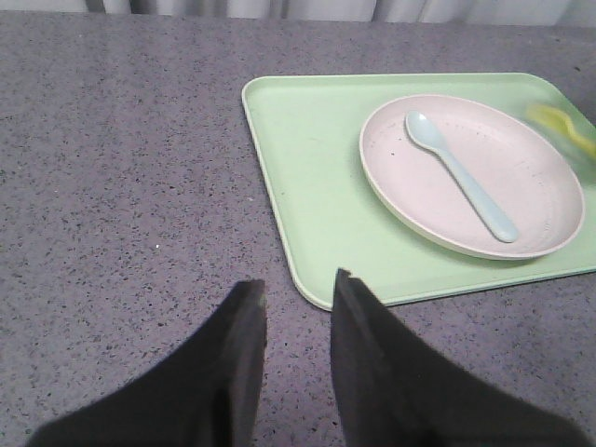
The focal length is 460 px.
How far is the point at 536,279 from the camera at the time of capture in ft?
1.166

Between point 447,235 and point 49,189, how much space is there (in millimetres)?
313

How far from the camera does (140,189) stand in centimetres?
36.3

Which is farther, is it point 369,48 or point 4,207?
point 369,48

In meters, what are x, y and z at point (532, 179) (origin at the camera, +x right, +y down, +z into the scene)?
(0.222, -0.022, 0.436)

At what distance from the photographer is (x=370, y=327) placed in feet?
0.292

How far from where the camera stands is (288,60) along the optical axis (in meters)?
0.520

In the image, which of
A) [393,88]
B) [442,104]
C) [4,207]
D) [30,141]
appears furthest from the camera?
[393,88]

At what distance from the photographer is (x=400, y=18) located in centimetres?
63.2

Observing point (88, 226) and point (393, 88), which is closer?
point (88, 226)

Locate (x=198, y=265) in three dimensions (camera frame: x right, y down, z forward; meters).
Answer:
(-0.071, 0.045, 0.326)

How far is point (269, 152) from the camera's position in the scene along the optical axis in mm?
412

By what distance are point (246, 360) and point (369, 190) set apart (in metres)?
0.320

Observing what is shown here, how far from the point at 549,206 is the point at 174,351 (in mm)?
413

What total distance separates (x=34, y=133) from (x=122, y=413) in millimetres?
386

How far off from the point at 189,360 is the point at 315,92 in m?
0.432

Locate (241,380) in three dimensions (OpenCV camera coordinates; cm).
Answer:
(-1.1, 3.4, 8.7)

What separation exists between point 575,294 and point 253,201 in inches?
10.48

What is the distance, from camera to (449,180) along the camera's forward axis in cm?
41.9

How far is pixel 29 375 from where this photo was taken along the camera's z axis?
0.261 metres

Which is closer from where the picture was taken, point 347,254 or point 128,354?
point 128,354

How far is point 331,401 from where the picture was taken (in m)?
0.279

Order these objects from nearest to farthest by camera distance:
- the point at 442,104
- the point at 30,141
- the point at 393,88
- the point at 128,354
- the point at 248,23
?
1. the point at 128,354
2. the point at 30,141
3. the point at 442,104
4. the point at 393,88
5. the point at 248,23
